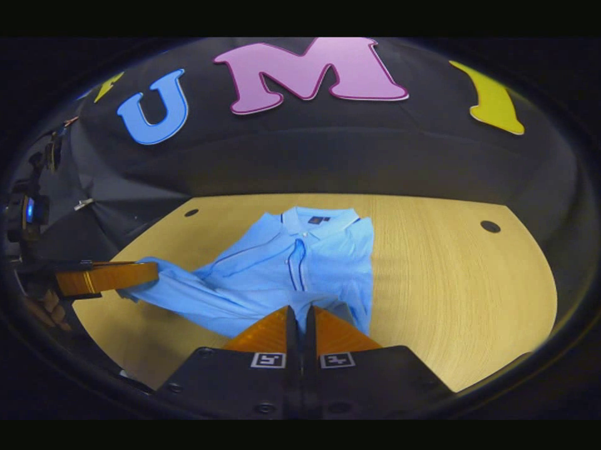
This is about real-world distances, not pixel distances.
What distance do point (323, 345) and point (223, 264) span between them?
0.301m

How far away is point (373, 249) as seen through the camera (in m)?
0.335

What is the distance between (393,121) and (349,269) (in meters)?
0.359

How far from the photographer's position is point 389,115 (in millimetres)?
292

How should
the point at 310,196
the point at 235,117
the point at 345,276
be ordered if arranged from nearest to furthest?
the point at 345,276, the point at 235,117, the point at 310,196

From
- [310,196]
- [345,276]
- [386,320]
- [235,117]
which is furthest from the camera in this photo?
[310,196]

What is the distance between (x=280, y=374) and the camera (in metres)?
0.049

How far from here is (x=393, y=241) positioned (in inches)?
13.58

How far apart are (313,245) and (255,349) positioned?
0.289 meters

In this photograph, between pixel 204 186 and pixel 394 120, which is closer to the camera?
pixel 394 120

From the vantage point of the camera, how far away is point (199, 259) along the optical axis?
383mm

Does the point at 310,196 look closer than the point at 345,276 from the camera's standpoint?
No

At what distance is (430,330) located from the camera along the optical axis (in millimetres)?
164

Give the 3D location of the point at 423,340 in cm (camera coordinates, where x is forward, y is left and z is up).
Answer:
(15.5, -16.5, -16.7)

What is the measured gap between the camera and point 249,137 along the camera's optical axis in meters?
0.424

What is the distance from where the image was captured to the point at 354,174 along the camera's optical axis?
463mm

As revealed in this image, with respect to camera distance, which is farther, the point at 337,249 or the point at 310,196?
the point at 310,196

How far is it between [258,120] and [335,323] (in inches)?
18.28

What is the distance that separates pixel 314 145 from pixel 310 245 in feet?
0.883

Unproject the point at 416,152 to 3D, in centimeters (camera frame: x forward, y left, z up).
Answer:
(34.7, -27.3, 20.2)

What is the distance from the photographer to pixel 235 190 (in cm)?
62.3

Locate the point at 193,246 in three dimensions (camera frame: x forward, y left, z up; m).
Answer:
(0.431, 0.279, -0.058)

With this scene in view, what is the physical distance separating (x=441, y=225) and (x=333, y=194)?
0.325m
